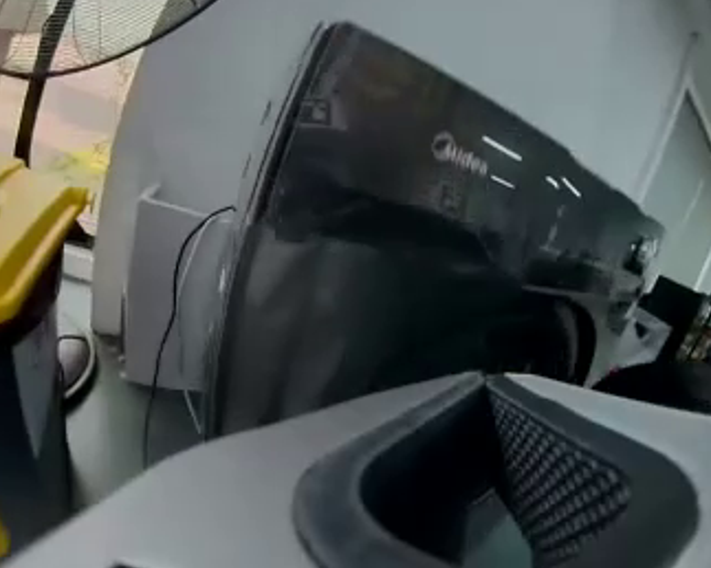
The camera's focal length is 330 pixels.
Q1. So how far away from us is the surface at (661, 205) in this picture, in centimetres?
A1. I'd estimate 190.2 centimetres.

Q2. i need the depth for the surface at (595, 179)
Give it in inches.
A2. The camera is 10.1 inches from the surface at (595, 179).

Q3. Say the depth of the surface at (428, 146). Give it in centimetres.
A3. I'd estimate 19.2 centimetres.

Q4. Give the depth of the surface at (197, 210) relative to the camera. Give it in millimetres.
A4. Approximately 931 millimetres.

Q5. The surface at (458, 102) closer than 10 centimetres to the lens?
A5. no

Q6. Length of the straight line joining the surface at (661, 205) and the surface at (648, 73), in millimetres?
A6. They're about 1393 millimetres apart.

